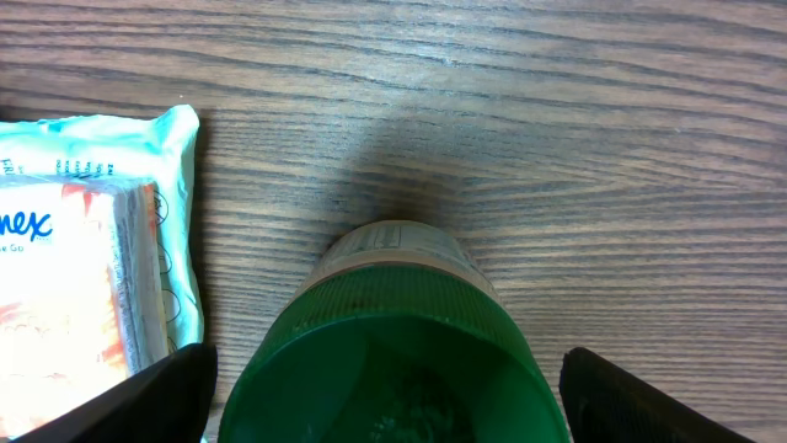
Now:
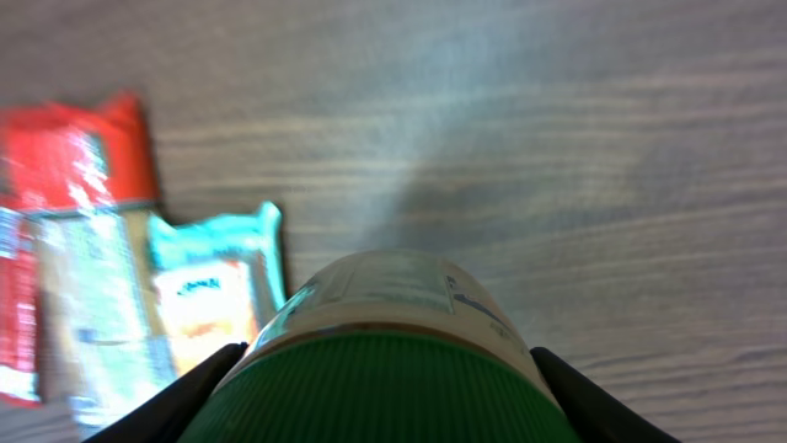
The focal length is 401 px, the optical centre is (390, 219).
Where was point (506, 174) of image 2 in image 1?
[584, 113]
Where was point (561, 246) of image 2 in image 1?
[647, 240]
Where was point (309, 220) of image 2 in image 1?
[251, 148]
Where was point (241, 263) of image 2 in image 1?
[101, 196]
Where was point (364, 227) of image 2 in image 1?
[343, 170]
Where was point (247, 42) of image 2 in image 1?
out of view
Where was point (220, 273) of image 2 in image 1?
[53, 209]
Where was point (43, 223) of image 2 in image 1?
out of view
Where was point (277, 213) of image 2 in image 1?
[194, 123]
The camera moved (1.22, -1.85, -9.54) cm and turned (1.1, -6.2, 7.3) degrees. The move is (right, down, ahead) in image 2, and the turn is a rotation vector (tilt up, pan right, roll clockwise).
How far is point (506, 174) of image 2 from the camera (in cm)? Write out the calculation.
Same point in image 1: (584, 113)
Lens distortion: small
Without the rotation = (584, 113) rotated by (-1.1, 6.2, -7.3) degrees = (623, 87)
Shift in x = 623 - 506 = 117 px
Pixels from centre = 623 - 390 = 233 px
Depth = (focal length * move right - pixels from centre * move ahead) / shift = (401 * 1.22 - 233 * (-9.54)) / 117 = (489.22 - (-2222.82)) / 117 = 2712.04 / 117 = 23.2 cm
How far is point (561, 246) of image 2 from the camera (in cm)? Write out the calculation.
Same point in image 1: (647, 240)
Lens distortion: small
Without the rotation = (647, 240) rotated by (-1.1, 6.2, -7.3) degrees = (714, 211)
Shift in x = 714 - 561 = 153 px
Pixels from centre = 714 - 390 = 324 px
Depth = (focal length * move right - pixels from centre * move ahead) / shift = (401 * 1.22 - 324 * (-9.54)) / 153 = (489.22 - (-3090.96)) / 153 = 3580.18 / 153 = 23.4 cm
